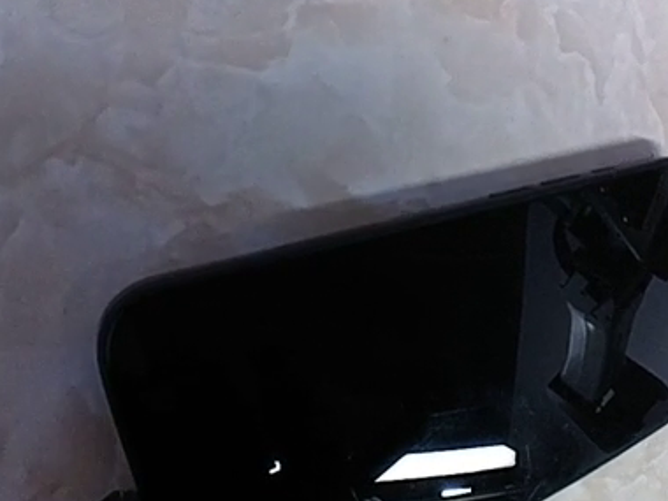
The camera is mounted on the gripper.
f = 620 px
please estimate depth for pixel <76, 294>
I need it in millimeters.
96 mm

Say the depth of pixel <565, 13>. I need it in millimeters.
133 mm

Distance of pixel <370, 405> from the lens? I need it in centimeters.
11.0 cm

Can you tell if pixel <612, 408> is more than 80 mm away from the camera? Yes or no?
Yes

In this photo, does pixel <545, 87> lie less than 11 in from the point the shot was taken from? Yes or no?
Yes

